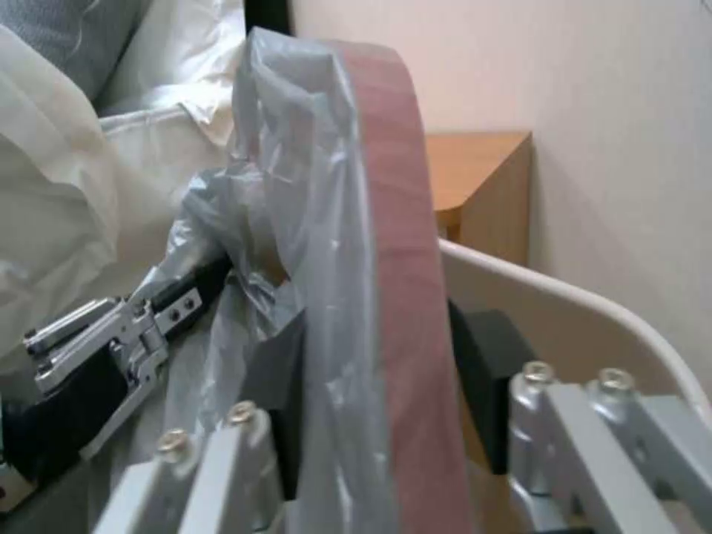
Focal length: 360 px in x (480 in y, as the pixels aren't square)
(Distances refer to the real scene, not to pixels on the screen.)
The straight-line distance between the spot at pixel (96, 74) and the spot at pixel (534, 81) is 27.6 inches.
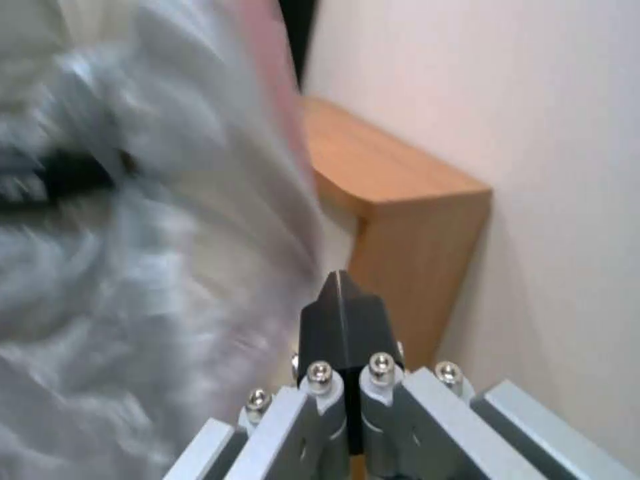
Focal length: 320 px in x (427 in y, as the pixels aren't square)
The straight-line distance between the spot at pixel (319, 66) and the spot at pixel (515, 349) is 22.6 inches.
